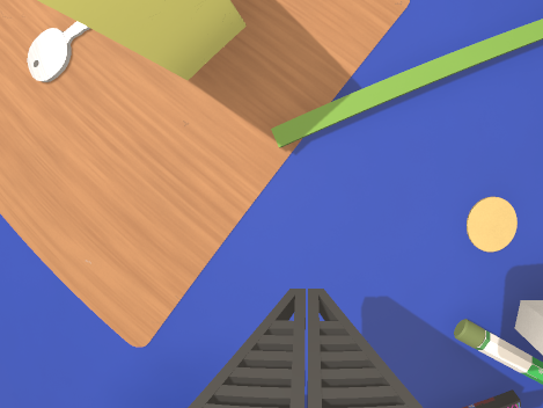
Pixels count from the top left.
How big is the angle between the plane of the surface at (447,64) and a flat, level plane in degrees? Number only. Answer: 0
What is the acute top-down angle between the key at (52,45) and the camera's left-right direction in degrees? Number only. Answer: 30
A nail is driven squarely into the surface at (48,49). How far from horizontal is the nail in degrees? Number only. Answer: 90
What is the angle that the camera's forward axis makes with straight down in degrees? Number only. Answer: 10
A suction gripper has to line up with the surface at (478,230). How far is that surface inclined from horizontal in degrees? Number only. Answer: 0
